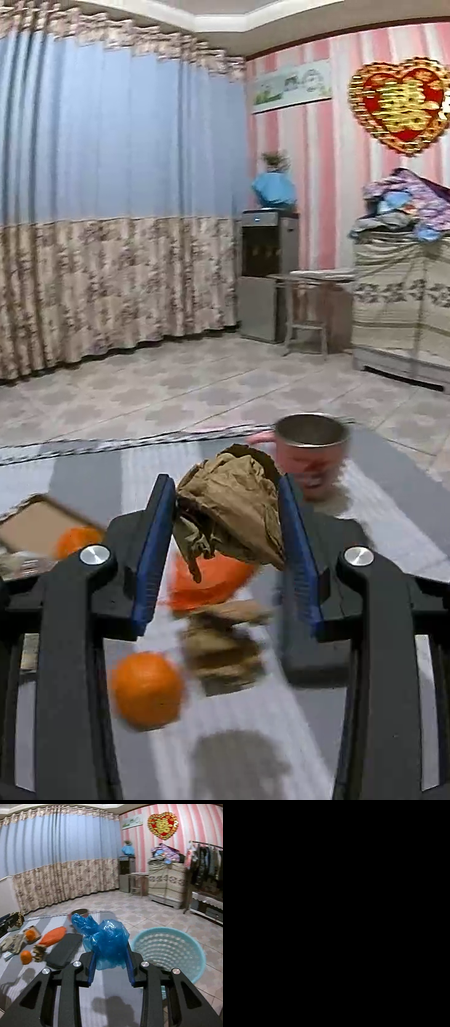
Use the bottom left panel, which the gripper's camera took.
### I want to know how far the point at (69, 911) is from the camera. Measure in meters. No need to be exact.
approx. 1.84 m

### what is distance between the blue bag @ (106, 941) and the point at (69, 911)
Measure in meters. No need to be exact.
approx. 1.90 m

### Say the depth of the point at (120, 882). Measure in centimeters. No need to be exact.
approx. 295 cm

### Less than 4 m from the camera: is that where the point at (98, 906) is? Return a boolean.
true

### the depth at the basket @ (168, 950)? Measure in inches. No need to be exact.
approx. 15 in

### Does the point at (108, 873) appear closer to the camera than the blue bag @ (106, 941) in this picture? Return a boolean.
false

